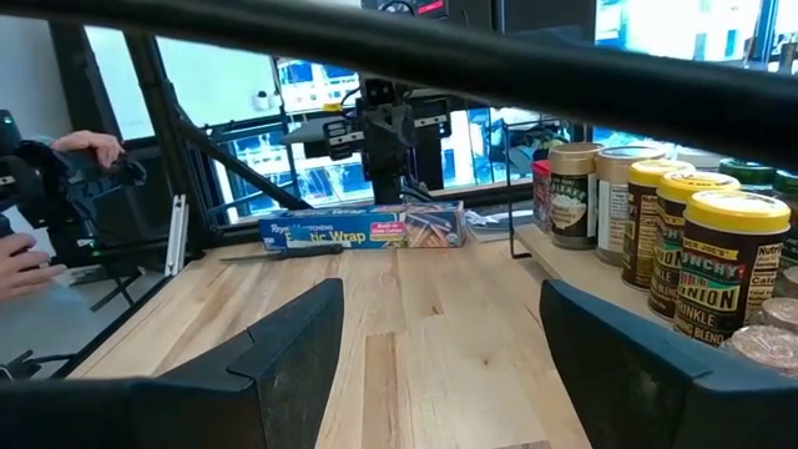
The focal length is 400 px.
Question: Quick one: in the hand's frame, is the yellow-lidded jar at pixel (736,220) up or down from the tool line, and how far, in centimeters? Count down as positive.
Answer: +2.0

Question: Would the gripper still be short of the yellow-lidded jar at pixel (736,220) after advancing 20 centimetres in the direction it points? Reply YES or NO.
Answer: NO

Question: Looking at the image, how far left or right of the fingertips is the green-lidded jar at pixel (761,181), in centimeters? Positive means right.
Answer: +25.6

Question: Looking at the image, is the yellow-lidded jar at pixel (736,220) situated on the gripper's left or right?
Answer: right

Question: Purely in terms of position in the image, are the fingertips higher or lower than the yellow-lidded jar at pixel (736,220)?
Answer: lower

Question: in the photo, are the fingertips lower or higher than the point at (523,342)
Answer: higher

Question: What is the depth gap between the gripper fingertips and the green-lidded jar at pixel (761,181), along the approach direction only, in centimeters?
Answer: 19.9

